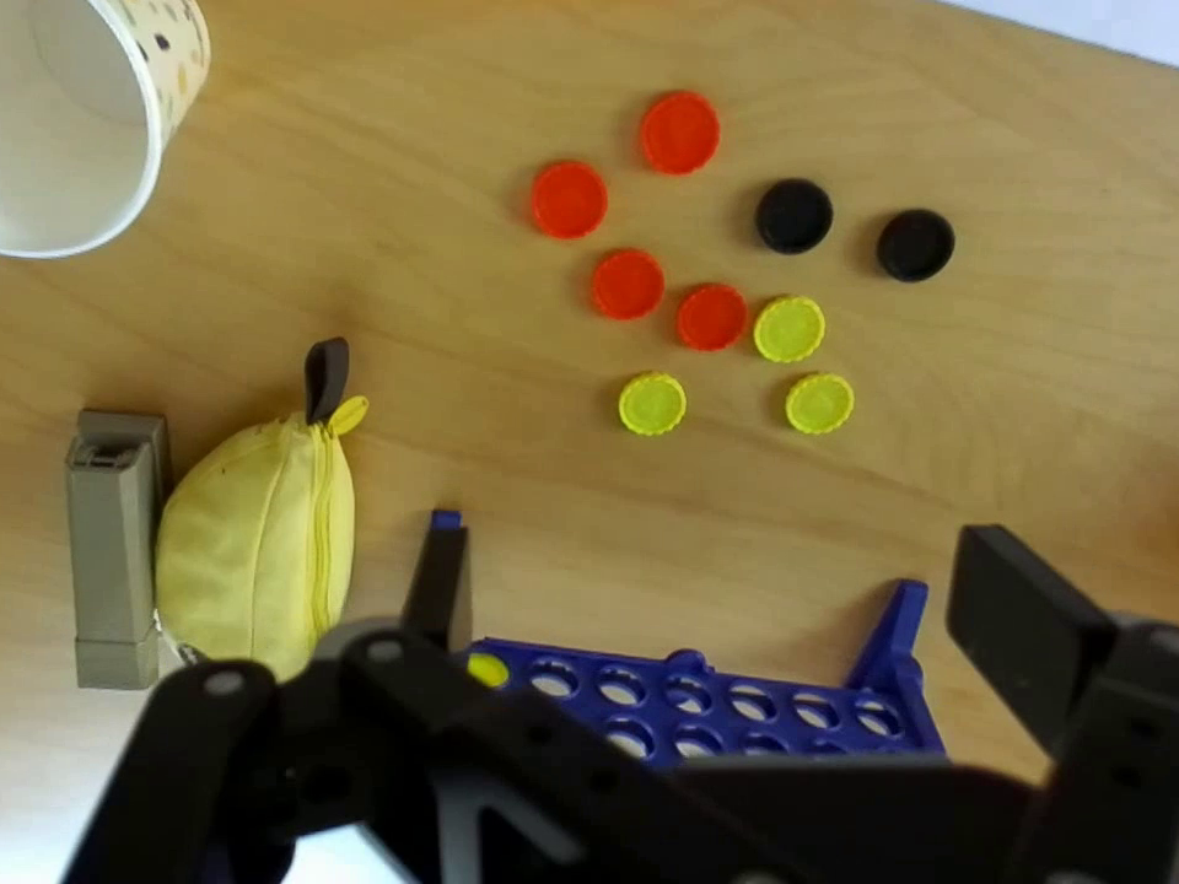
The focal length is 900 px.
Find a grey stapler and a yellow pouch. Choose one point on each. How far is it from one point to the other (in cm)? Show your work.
Grey stapler: at (113, 566), depth ≈ 42.0 cm
Yellow pouch: at (259, 542), depth ≈ 41.6 cm
Gap across the image ≈ 7.0 cm
Depth gap = 42.0 - 41.6 = 0.4 cm
Distance = sqrt(gap across the image^2 + depth gap^2) = sqrt(7.0^2 + 0.4^2) = 7.0 cm
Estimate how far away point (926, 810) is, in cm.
9.0
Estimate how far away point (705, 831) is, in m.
0.076
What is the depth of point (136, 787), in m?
0.091
